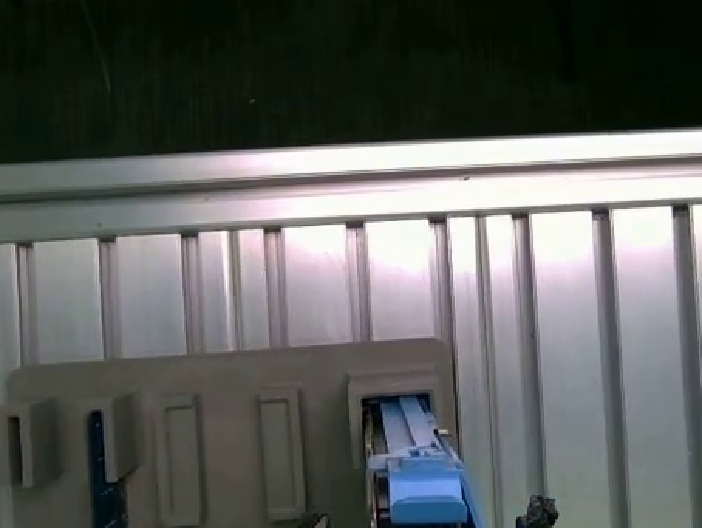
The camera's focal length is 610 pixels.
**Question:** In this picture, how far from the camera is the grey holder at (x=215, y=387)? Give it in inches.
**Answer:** 11.1

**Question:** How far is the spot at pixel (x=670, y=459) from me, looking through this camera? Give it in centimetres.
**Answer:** 28.4

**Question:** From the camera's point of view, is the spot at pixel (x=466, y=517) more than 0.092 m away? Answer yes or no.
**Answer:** Yes

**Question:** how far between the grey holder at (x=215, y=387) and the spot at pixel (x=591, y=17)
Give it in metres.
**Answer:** 1.023

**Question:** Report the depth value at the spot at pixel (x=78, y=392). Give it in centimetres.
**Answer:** 28.6

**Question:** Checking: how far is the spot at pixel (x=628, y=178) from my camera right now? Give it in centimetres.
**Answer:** 29.1

